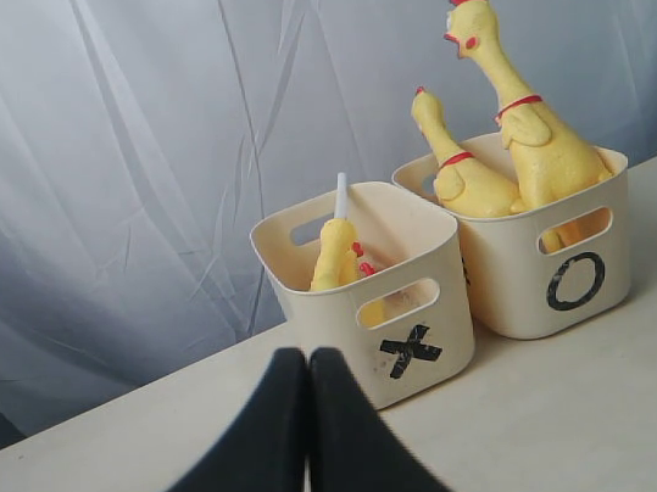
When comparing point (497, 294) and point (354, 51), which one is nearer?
point (497, 294)

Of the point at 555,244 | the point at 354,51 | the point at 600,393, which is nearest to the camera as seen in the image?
the point at 600,393

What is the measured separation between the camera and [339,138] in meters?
0.871

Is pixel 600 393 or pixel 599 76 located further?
pixel 599 76

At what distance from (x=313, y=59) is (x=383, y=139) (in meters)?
0.160

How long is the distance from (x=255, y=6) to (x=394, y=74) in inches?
8.73

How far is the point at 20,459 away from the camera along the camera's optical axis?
667 millimetres

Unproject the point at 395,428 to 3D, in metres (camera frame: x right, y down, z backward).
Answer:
(0.061, 0.165, -0.555)

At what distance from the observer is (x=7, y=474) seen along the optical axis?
64.8 centimetres

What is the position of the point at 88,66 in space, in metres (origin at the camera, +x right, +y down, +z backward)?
(-0.299, -0.224, -0.735)

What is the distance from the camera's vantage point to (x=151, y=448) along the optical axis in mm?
621

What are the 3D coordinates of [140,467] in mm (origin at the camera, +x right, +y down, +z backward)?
(-187, 220, -600)

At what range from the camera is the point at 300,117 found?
0.841 meters

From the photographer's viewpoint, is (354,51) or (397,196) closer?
(397,196)

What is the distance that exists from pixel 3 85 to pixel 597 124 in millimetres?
888

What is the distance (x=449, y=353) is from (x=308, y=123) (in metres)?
0.414

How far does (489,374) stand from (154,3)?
1.901 ft

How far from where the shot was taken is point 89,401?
99.3 centimetres

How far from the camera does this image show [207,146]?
0.814 m

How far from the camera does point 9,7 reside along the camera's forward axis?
2.258 feet

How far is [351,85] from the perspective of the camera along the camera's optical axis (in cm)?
85.1

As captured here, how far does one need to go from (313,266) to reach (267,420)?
0.665 metres

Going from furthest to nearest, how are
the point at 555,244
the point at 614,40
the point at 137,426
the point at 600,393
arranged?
the point at 614,40
the point at 137,426
the point at 555,244
the point at 600,393
